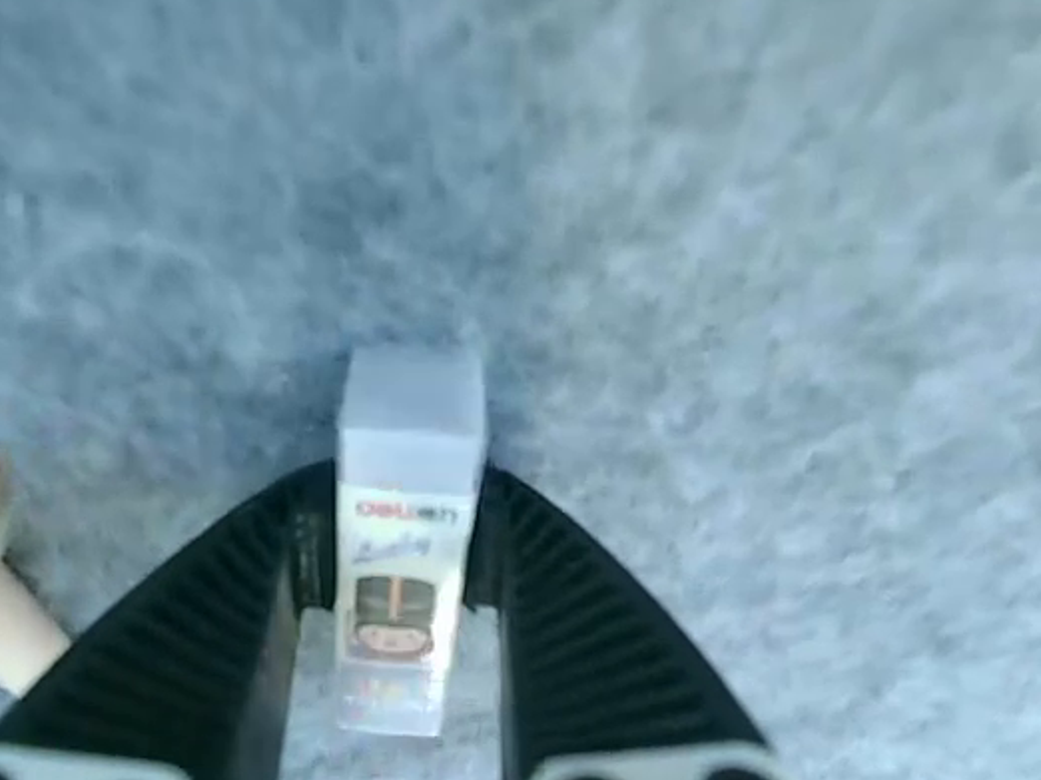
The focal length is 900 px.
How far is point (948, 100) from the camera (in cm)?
8.6
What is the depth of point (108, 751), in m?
0.077
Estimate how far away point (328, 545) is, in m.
0.114
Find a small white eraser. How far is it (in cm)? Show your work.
Location: (407, 541)
Edges: (336, 539), (467, 544)
Apparent span = √((467 - 336)² + (544 - 539)²) = 131 px
Actual span ≈ 1.6 cm
Depth = focal length × actual span / apparent span = 900 × 1.6 / 131 = 11.0 cm
